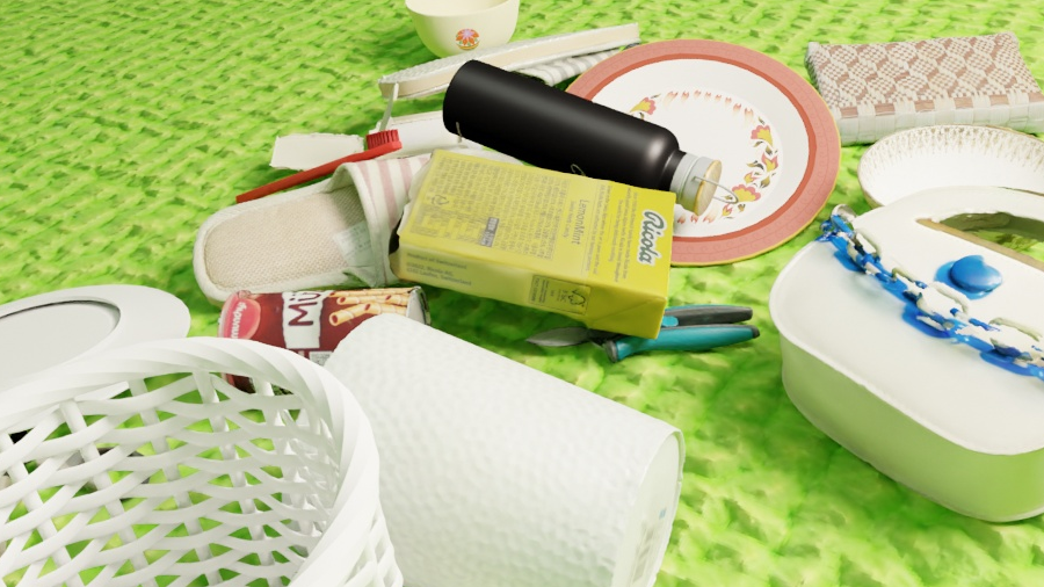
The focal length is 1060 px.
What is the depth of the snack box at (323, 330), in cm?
67.8
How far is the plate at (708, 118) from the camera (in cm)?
83.7
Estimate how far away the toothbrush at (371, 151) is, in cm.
84.4
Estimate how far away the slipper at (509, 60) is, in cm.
99.4
